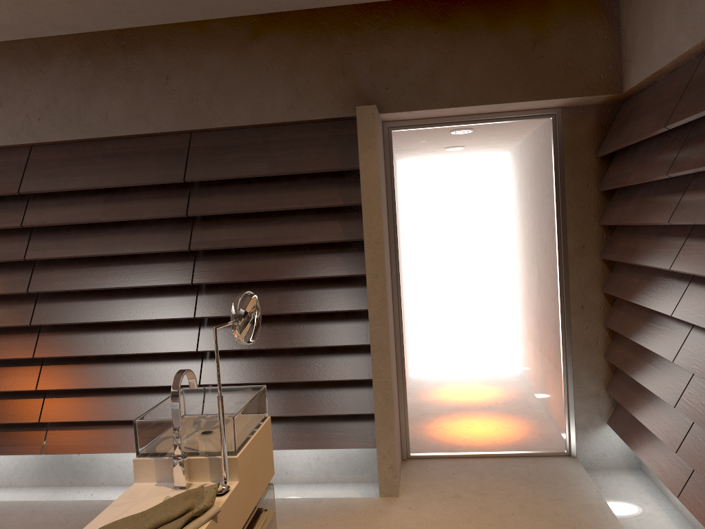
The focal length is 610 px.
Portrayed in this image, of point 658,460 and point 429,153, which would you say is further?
point 429,153

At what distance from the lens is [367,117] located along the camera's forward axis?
120 inches

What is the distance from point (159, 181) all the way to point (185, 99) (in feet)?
1.58

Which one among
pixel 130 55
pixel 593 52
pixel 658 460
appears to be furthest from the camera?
pixel 130 55

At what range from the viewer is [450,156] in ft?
11.6

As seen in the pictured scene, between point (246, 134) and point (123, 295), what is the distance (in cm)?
116

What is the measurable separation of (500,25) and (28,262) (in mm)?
2974

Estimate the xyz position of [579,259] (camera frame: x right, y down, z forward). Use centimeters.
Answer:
(128, -3, 346)

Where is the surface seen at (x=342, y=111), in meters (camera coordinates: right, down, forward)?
(-0.05, -0.83, 3.31)

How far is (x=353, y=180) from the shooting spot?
332cm

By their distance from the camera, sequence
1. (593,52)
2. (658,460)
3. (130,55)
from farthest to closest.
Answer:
(130,55) > (593,52) > (658,460)

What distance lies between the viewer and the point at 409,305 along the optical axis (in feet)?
11.9

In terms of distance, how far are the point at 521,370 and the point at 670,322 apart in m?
1.05

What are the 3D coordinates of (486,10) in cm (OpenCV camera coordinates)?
(70, -133, 319)

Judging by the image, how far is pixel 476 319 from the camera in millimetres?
3572

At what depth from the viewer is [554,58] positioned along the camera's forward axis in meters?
3.17

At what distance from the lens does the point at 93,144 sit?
11.7ft

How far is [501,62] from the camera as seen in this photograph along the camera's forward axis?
3201mm

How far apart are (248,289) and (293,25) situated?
1.46m

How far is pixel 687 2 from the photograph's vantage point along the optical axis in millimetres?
2353

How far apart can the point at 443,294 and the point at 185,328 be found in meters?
1.50

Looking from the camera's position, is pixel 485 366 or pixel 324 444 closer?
pixel 324 444

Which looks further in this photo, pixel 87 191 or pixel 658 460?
pixel 87 191
